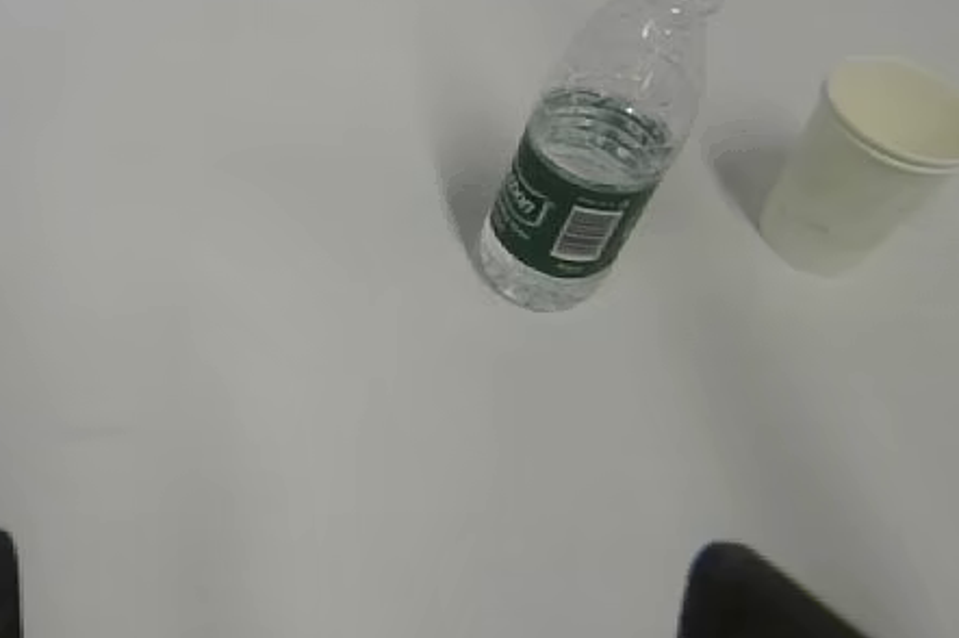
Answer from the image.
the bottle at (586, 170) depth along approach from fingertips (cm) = 28.9
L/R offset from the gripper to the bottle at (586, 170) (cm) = right by 8.7
